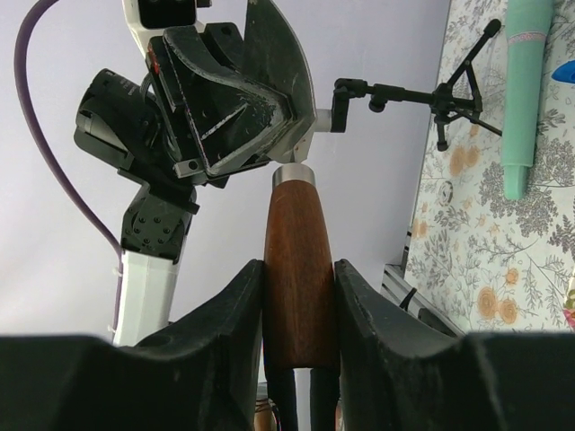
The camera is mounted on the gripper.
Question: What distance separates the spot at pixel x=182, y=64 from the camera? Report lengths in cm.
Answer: about 25.8 cm

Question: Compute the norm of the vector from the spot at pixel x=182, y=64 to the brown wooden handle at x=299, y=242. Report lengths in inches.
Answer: about 7.1 in

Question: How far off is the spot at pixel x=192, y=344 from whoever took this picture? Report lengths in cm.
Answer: about 7.0 cm

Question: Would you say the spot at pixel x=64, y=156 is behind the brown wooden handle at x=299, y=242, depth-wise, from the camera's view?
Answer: yes

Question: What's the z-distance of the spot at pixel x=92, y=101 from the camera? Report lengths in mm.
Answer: about 313 mm

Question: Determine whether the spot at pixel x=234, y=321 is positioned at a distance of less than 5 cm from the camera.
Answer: no

